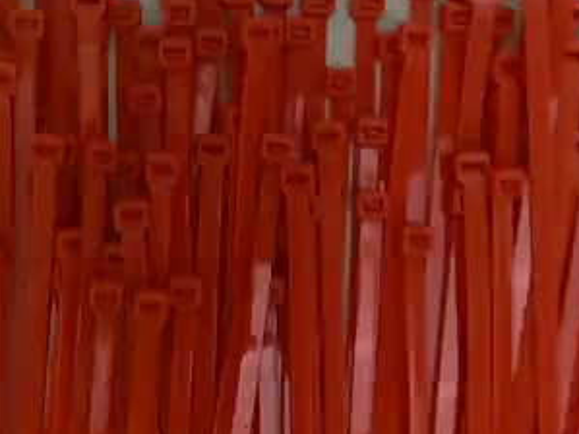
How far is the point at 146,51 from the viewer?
0.209 m

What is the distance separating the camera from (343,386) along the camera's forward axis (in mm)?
217

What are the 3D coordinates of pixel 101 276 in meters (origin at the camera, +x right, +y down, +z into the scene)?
(-0.053, 0.016, 0.207)

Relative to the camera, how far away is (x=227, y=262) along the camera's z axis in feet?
0.697

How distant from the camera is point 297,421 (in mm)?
217

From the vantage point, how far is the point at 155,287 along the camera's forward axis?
20.9 cm

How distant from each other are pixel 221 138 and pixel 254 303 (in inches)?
1.84

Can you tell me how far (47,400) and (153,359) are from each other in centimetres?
3.3

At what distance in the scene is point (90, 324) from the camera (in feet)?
0.684

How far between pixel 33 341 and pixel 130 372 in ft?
0.094

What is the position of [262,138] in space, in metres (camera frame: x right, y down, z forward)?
(-0.008, -0.022, 0.209)

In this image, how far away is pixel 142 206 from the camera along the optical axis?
0.672ft

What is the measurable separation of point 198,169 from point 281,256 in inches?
1.34

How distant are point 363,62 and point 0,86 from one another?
100 mm

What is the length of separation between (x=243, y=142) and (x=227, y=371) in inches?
2.53

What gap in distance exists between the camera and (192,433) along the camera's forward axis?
0.705ft

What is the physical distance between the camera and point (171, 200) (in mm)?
205

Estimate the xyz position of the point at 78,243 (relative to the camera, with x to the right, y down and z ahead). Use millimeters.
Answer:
(-59, 7, 207)
